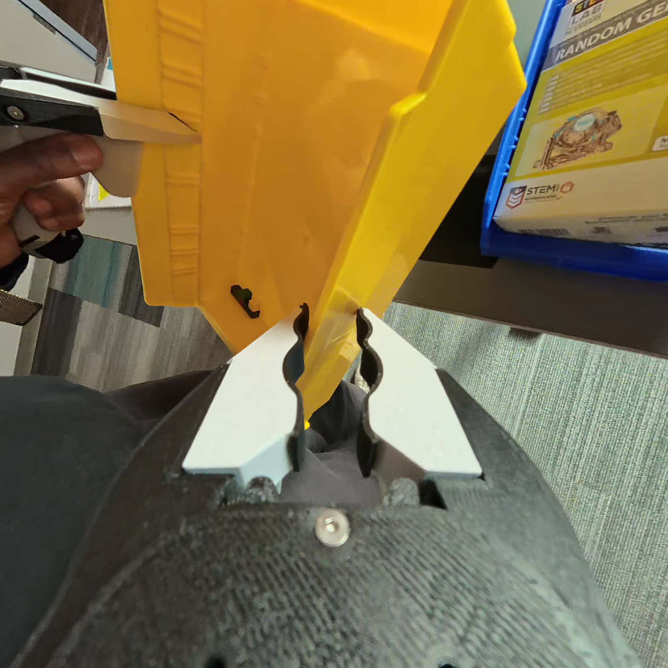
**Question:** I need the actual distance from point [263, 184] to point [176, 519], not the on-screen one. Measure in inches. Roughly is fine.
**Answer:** 10 in

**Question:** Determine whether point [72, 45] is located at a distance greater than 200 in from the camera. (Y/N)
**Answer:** N

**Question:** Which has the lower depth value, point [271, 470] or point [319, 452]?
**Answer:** Point [271, 470]

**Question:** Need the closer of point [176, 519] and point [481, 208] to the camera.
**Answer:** Point [176, 519]

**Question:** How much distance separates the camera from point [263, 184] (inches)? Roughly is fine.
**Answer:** 10 in

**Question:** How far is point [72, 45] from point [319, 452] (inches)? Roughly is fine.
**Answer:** 134 in

